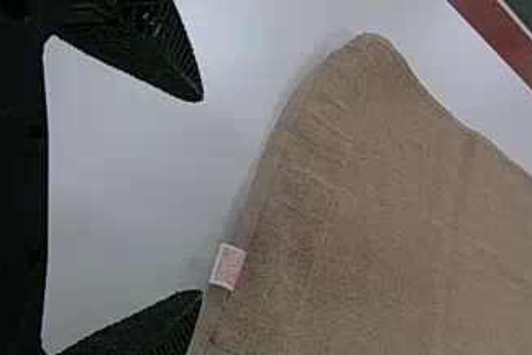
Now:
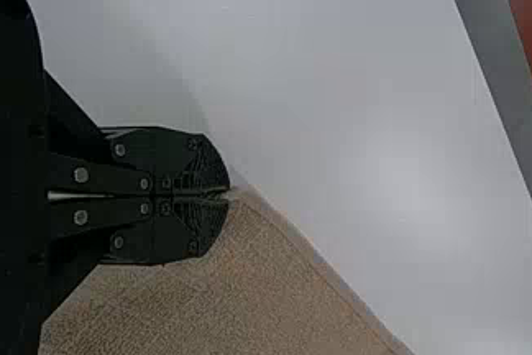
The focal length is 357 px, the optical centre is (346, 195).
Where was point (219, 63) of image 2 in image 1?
[344, 24]
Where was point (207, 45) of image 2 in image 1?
[337, 17]
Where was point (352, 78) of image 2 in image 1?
[399, 24]
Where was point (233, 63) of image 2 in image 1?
[349, 23]
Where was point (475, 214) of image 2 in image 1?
[497, 93]
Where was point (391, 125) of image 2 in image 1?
[428, 46]
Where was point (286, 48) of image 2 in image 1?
[366, 14]
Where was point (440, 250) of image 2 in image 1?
[487, 114]
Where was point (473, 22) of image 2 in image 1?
hidden
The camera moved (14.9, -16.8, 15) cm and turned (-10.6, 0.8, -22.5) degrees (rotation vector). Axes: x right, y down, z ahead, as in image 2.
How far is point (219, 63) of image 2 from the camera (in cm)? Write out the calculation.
Match in image 1: (344, 24)
Lens distortion: small
With the camera's turn undone = (344, 24) rotated by (10.6, -0.8, 22.5) degrees = (425, -51)
Parallax in x = 425 - 219 = 206 px
Pixels from centre = 425 - 346 = 79 px
Depth = (focal length × move right - pixels from centre × move ahead) / parallax = (357 × 14.9 - 79 × 15) / 206 = (5319.3 - 1185) / 206 = 4134.3 / 206 = 20.1 cm
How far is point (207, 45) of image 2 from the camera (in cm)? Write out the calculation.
Match in image 1: (337, 17)
Lens distortion: small
With the camera's turn undone = (337, 17) rotated by (10.6, -0.8, 22.5) degrees = (422, -62)
Parallax in x = 422 - 207 = 215 px
Pixels from centre = 422 - 346 = 76 px
Depth = (focal length × move right - pixels from centre × move ahead) / parallax = (357 × 14.9 - 76 × 15) / 215 = (5319.3 - 1140) / 215 = 4179.3 / 215 = 19.4 cm
